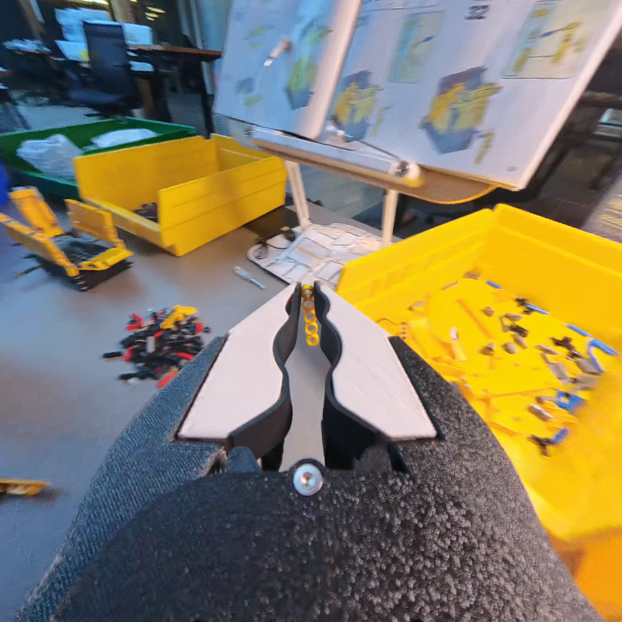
In terms of depth, which comes first from the camera: pixel (71, 61) or pixel (216, 34)? -> Pixel (71, 61).
Is pixel (74, 64) less than 6.8 m away from where the picture was taken? (Y/N) -> Y.
between pixel (565, 129) and pixel (526, 394) which is further from camera -> Pixel (565, 129).
